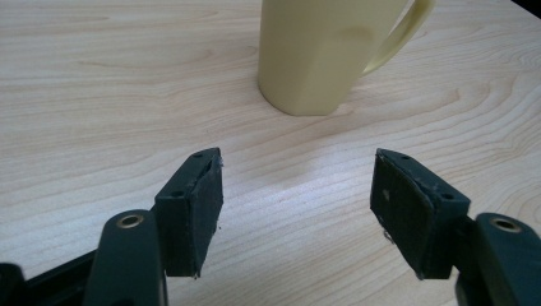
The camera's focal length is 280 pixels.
Q: Okay, the mug at (319, 52) versus the spot at pixel (438, 265): which one's closer to the camera?
A: The spot at pixel (438, 265).
Q: Compute the depth of the spot at pixel (266, 270) in camera coordinates. Write numbers in words.
A: Fourteen centimetres.
Q: What depth would a depth sensor at the camera report for the spot at pixel (329, 117)? Write numbers in words.
A: Twenty-two centimetres.
Q: Find which of the spot at pixel (340, 152) and the spot at pixel (410, 180) lies farther from the camera.
A: The spot at pixel (340, 152).
Q: Please determine how far apart the spot at pixel (329, 117) and the mug at (319, 52) are. Write numbers in words.
A: Seven centimetres.
Q: quick check: the spot at pixel (58, 92) or the spot at pixel (214, 19) closer to cam?
A: The spot at pixel (58, 92).
Q: Length of the straight line joining the spot at pixel (410, 180) and the spot at pixel (58, 92)? Write numbers in words.
A: Twenty-one centimetres.
Q: Measure the spot at pixel (438, 265) to the spot at pixel (340, 152), straight line. Write numbers in words.
A: Thirteen centimetres.
